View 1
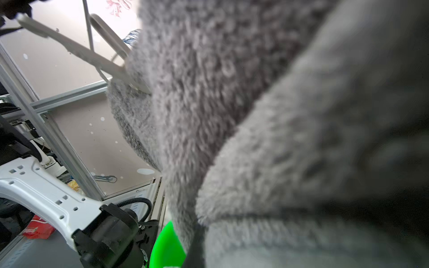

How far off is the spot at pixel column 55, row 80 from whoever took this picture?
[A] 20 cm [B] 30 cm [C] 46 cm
C
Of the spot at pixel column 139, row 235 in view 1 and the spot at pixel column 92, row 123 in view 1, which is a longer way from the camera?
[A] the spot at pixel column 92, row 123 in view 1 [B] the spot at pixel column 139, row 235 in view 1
A
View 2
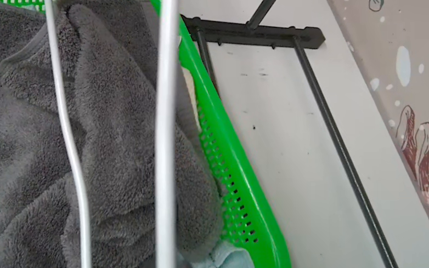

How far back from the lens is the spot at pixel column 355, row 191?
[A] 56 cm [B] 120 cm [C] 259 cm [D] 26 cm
A
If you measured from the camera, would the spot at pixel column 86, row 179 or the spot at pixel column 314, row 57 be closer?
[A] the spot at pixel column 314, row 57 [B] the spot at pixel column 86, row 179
B
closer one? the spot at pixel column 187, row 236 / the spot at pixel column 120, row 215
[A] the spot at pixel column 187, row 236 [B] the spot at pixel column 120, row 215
B
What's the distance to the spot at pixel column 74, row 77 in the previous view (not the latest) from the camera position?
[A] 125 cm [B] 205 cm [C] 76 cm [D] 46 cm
D
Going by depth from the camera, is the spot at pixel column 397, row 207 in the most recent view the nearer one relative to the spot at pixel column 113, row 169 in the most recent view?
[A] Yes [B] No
B
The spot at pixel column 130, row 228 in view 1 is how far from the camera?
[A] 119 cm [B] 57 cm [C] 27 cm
C
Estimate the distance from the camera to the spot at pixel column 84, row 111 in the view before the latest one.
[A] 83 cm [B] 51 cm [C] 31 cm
B
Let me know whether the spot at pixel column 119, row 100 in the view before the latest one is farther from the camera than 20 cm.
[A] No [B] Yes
A
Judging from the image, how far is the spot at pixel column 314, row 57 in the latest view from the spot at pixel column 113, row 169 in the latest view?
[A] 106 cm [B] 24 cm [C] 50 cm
C
